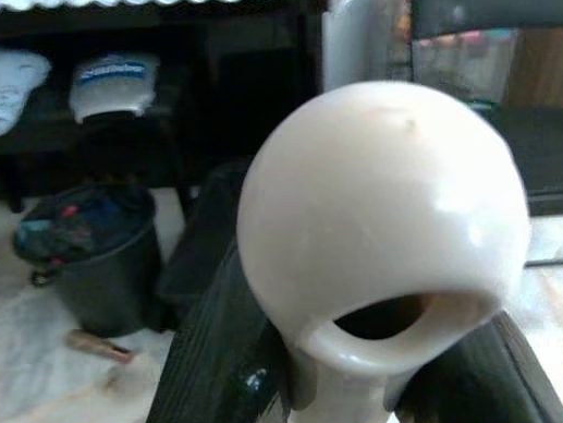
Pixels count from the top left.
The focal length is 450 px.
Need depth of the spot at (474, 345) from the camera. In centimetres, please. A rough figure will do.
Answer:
Maybe 6 cm.
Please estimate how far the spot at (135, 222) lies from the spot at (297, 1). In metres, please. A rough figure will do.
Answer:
roughly 0.54 m
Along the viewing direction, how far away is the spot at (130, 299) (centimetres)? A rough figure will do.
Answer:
It's 93 cm away.
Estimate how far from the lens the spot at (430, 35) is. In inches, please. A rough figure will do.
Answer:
Somewhere near 32 in.
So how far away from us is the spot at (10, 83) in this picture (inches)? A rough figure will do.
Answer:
I'd estimate 37 in.
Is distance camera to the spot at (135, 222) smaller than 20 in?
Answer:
Nope
